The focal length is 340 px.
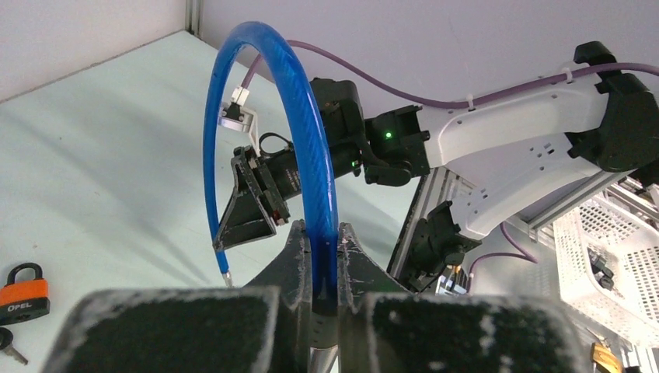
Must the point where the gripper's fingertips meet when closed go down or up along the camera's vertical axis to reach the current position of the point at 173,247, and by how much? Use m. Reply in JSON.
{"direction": "down", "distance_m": 0.072}

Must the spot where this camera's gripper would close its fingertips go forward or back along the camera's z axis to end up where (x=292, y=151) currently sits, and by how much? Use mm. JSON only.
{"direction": "forward", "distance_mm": 252}

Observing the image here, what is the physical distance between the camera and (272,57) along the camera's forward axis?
0.373ft

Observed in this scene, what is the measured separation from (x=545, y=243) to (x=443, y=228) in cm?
44.3

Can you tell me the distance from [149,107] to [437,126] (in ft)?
1.85

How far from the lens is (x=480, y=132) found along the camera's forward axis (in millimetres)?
362

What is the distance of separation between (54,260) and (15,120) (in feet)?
0.89

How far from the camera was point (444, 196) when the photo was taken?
31.12 inches

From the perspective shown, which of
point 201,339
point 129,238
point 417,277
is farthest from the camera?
point 417,277

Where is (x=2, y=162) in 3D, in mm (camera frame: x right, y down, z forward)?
(-489, -37, 492)

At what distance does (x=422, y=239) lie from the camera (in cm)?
61.2

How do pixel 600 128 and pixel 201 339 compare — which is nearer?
pixel 201 339

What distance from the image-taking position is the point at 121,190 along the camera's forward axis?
1.735ft

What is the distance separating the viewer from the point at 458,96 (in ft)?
2.41

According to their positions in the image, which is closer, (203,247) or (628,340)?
(203,247)

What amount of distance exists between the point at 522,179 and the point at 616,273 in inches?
24.92

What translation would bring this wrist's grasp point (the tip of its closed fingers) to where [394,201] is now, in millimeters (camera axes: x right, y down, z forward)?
(137, 13, 579)

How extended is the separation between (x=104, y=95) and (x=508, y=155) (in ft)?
2.84

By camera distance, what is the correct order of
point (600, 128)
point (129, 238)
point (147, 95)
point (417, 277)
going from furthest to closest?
point (147, 95) > point (417, 277) > point (129, 238) > point (600, 128)

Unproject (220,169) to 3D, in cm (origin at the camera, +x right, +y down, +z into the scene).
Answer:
(-20.7, -3.2, 61.9)

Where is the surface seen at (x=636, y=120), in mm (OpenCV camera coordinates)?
(297, -64, 323)

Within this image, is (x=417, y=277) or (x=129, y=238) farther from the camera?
(x=417, y=277)

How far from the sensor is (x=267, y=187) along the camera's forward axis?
377 millimetres

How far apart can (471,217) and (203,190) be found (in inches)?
17.41

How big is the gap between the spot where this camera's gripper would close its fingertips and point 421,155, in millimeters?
253

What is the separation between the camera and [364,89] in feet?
2.66

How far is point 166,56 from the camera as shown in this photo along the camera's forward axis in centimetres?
76.5
